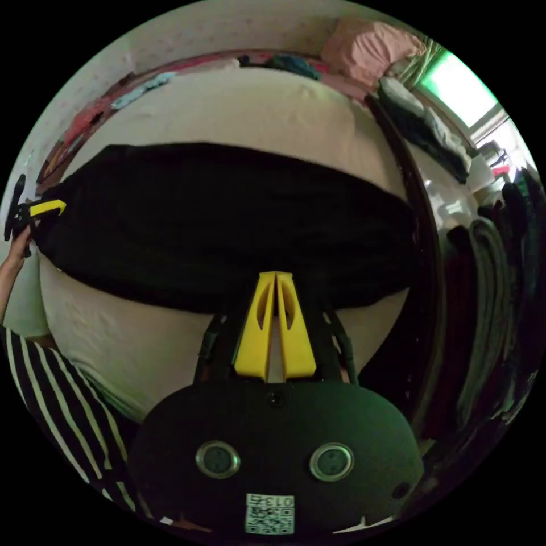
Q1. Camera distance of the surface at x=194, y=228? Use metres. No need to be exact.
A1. about 0.20 metres

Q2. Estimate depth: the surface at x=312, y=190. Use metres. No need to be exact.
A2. about 0.22 metres

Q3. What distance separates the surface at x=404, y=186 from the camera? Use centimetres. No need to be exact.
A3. about 26 centimetres

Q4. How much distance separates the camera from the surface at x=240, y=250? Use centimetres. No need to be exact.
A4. about 21 centimetres

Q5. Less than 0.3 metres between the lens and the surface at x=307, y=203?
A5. yep

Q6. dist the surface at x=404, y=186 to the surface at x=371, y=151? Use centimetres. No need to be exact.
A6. about 11 centimetres

